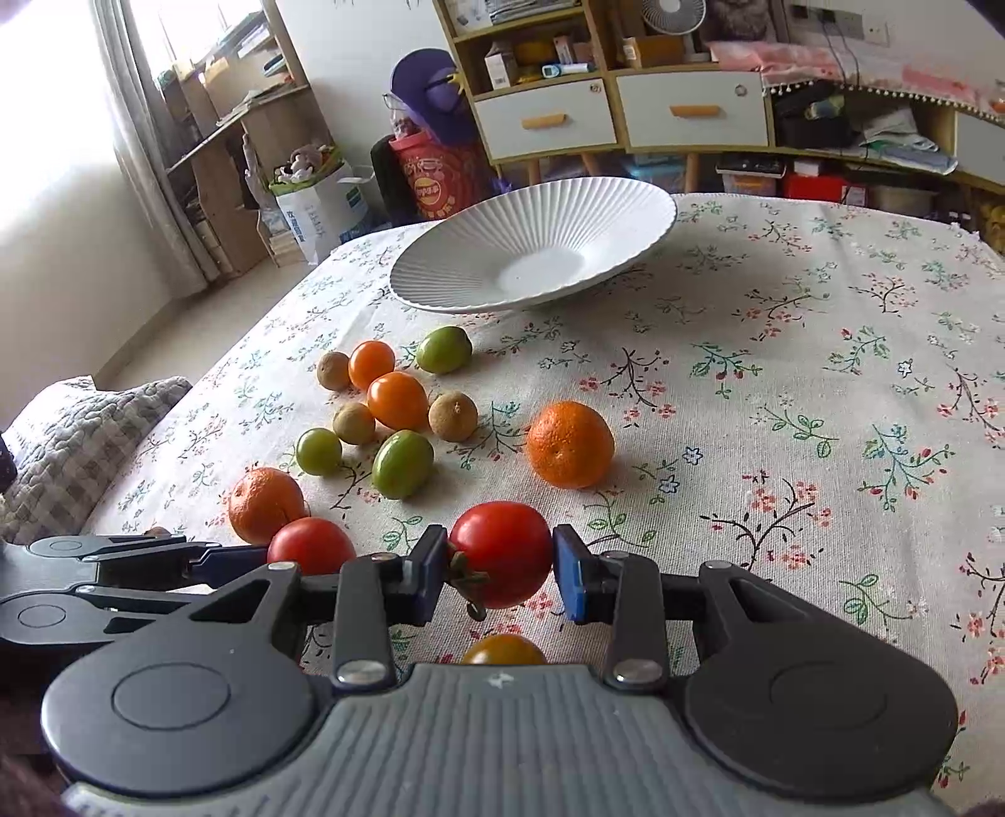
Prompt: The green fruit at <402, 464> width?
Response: About 34 millimetres

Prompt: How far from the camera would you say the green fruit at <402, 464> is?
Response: About 212 millimetres

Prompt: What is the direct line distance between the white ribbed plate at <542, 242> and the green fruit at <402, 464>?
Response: About 229 millimetres

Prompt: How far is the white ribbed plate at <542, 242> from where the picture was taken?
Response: About 352 millimetres

